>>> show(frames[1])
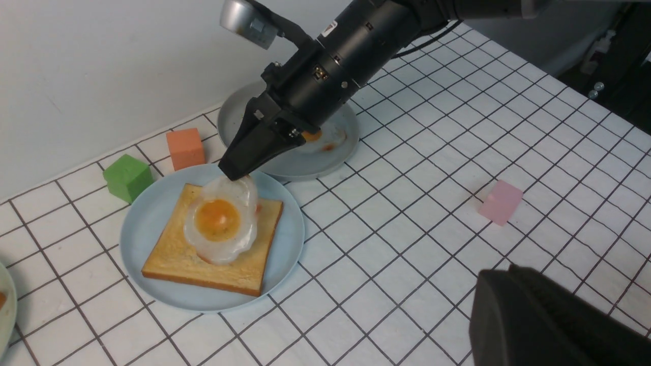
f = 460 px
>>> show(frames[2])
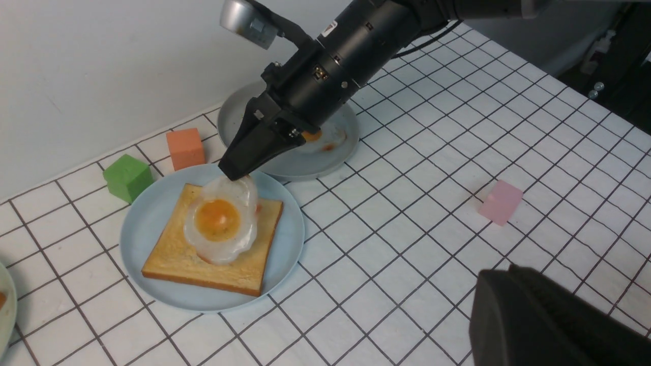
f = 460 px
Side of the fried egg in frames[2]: left.
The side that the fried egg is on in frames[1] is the left.
